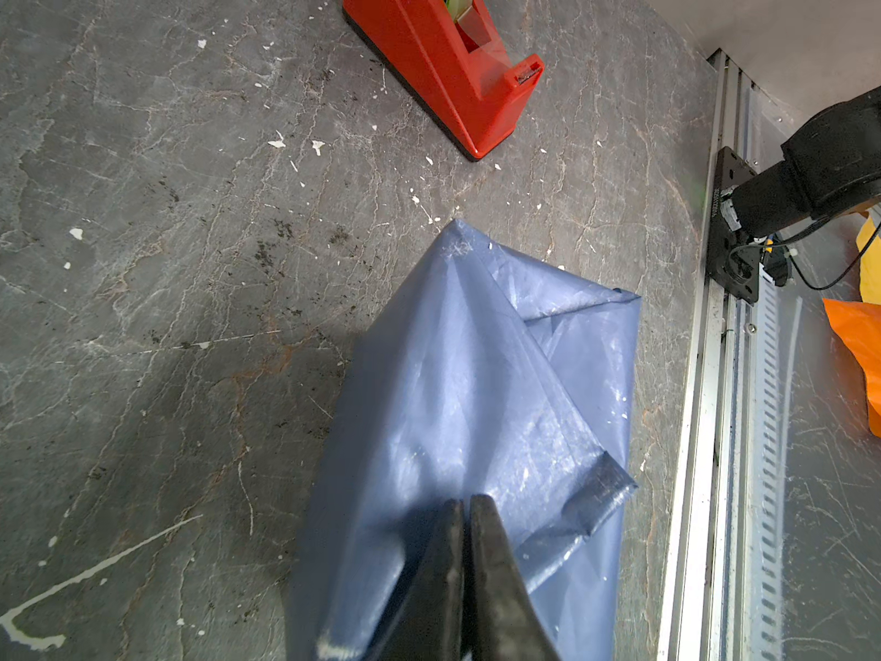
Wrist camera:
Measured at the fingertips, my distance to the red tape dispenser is 27.9 centimetres.
